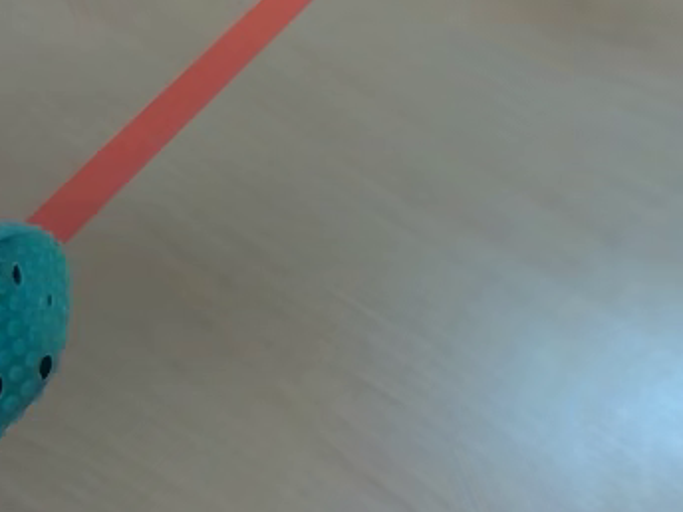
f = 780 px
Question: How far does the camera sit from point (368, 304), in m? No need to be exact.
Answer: approx. 0.32 metres

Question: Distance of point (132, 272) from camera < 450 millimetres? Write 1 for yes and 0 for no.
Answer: 1

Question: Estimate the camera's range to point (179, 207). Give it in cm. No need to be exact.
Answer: approx. 34 centimetres

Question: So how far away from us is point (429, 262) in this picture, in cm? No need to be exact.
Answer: approx. 33 centimetres

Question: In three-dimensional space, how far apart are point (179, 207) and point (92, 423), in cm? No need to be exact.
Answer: approx. 9 centimetres

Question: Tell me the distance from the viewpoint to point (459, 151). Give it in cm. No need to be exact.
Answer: approx. 35 centimetres

